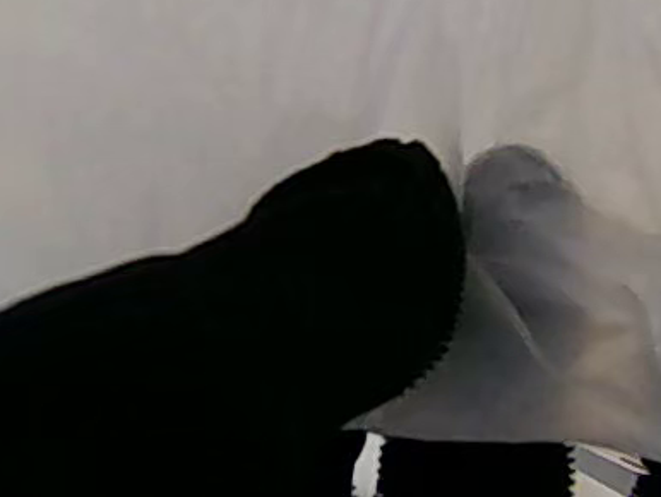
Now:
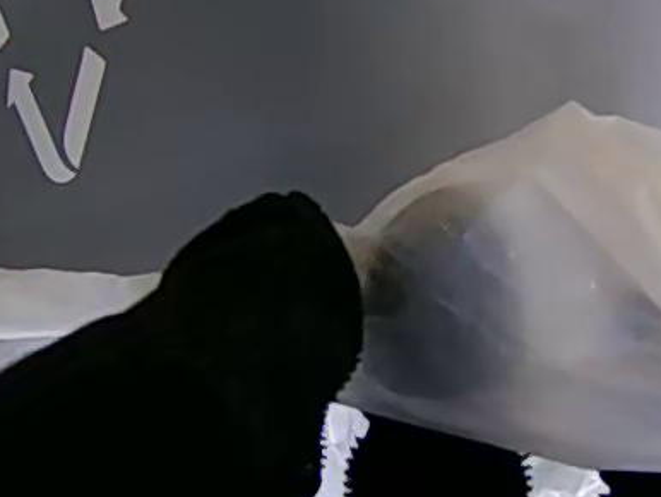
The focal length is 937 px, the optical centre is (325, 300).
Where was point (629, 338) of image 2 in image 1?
moved
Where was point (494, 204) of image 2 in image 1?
moved
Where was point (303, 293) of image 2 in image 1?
on the gripper
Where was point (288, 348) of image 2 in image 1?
on the gripper
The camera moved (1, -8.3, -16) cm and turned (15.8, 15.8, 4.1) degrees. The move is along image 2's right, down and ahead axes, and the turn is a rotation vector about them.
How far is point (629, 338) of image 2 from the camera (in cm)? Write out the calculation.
Match in image 1: it moved, so can't triangulate
Estimated depth: about 11.5 cm
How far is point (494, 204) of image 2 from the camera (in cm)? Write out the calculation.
Match in image 1: it moved, so can't triangulate
Estimated depth: about 11.8 cm
